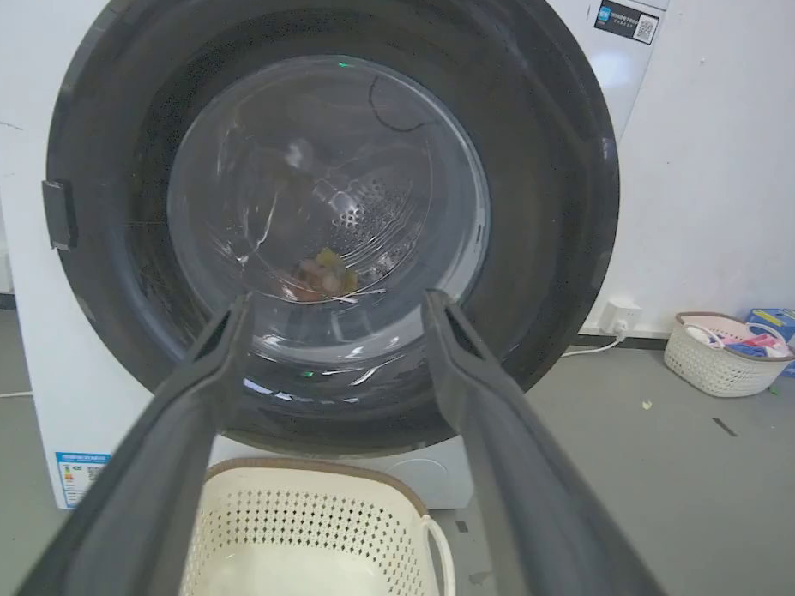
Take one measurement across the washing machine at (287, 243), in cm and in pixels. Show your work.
Physical size ≈ 58.4 cm
Edge pixels: (8, 243), (611, 243)
Size in the image = 611 − 8 = 603 px
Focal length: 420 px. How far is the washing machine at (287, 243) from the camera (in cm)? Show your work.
Depth = focal length × physical size ÷ size in the image = 420 × 58.4 ÷ 603 = 40.7 cm
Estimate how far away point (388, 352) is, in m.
0.501
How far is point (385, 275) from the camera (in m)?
0.509
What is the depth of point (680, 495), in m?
0.809
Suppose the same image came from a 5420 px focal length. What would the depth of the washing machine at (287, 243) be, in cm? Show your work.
Depth = focal length × physical size ÷ size in the image = 5420 × 58.4 ÷ 603 = 524.9 cm
